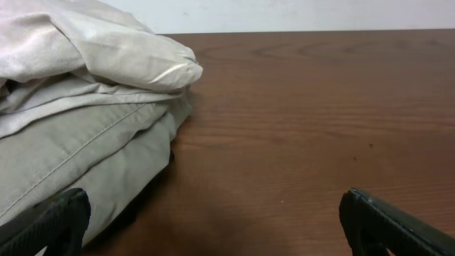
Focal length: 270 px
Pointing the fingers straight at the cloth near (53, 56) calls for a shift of 10 centimetres left and 3 centimetres up.
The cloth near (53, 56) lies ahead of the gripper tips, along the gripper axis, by 10 centimetres.
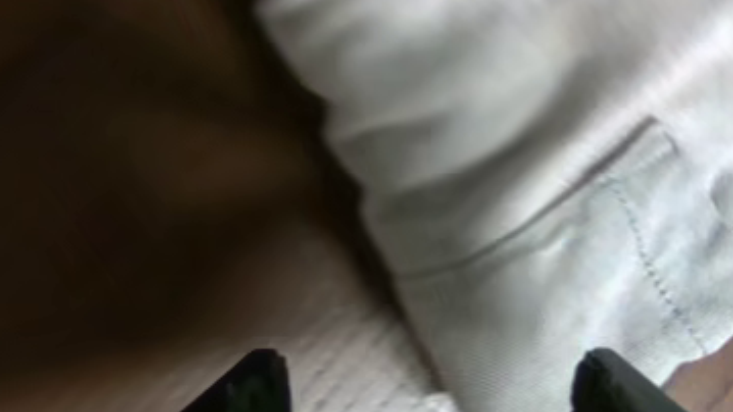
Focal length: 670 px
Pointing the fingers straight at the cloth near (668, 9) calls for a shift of 4 centimetres right and 4 centimetres up.
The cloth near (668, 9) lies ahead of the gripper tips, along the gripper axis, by 4 centimetres.
